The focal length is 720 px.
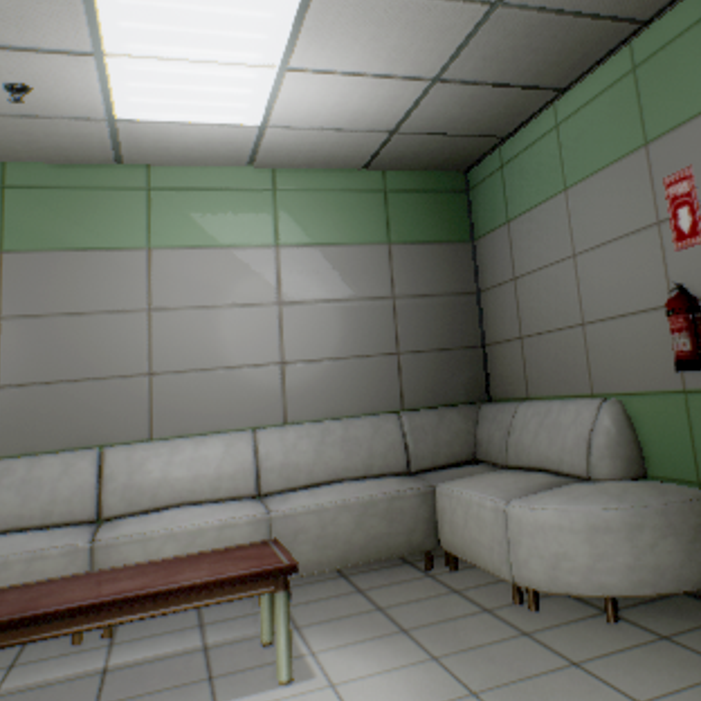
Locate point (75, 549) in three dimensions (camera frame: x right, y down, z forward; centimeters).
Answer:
(-160, 114, 501)

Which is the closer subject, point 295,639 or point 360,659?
point 360,659

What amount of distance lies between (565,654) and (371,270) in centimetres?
372

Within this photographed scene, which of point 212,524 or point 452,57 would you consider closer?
point 452,57

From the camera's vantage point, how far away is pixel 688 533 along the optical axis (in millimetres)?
3680

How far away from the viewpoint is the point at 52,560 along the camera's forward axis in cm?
498

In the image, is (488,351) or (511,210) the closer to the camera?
(511,210)

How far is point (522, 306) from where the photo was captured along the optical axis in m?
5.85

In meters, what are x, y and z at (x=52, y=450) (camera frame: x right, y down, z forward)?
(-2.07, 0.65, 5.86)

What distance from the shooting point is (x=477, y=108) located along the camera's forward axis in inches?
201

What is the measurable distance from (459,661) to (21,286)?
417cm

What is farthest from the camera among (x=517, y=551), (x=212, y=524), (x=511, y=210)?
(x=511, y=210)

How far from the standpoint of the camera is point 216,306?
6162 millimetres

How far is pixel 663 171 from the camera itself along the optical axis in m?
3.89

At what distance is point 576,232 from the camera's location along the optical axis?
4.91 metres

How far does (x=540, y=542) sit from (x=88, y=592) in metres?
2.23

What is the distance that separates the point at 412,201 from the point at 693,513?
3.87 meters

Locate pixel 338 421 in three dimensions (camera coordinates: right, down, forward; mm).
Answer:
(-51, 538, 6193)

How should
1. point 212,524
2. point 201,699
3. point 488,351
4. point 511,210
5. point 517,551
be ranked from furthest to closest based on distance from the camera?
point 488,351
point 511,210
point 212,524
point 517,551
point 201,699

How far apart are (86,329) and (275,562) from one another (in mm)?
2900

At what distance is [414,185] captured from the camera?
21.7 feet

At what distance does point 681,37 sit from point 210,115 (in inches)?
125

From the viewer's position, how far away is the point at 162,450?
5.85 meters
